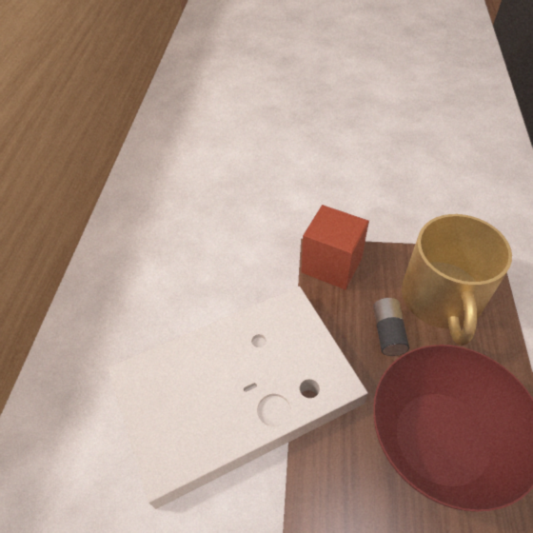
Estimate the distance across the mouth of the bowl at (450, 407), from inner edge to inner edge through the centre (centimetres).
12.7 cm
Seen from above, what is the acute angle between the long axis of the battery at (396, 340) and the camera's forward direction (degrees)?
1°
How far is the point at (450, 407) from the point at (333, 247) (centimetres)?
17.7 cm
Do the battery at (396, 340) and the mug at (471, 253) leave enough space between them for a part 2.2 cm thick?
No
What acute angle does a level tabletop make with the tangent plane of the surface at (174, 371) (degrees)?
0°
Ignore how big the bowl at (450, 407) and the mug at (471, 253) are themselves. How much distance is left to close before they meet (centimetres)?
1.1 cm
